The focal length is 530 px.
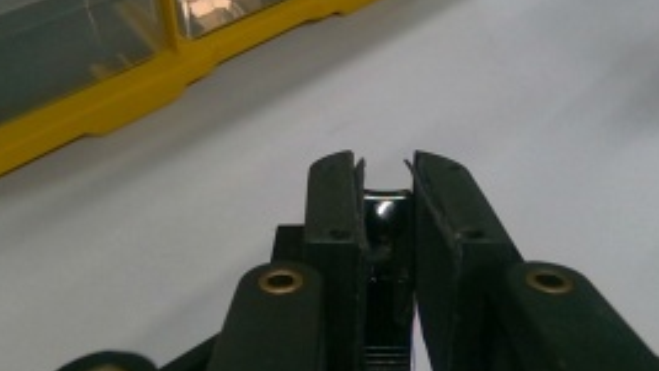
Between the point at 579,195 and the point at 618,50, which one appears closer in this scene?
the point at 579,195

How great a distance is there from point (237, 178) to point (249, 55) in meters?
0.103

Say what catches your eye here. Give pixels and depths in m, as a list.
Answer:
- bottom drawers (55,30): 0.250 m

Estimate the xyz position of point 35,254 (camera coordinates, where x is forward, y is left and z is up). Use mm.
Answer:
(250, 138, -32)

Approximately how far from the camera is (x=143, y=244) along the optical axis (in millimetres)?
259

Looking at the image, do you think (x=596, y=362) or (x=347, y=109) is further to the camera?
(x=347, y=109)

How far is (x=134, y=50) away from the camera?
0.291 meters

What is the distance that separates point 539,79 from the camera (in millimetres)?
365

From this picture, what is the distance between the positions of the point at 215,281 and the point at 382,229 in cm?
18.2

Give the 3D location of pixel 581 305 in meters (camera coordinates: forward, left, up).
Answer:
(0.065, -0.031, -0.015)

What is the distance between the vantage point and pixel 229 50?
12.97 inches

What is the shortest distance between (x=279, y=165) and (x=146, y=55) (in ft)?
0.322

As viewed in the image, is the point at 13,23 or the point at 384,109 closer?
the point at 13,23

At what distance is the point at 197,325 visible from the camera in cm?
23.8

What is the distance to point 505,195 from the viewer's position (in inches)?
11.81

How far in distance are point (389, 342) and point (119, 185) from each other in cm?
22.7

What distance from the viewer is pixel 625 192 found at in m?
0.310

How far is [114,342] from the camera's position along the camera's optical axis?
9.04 inches
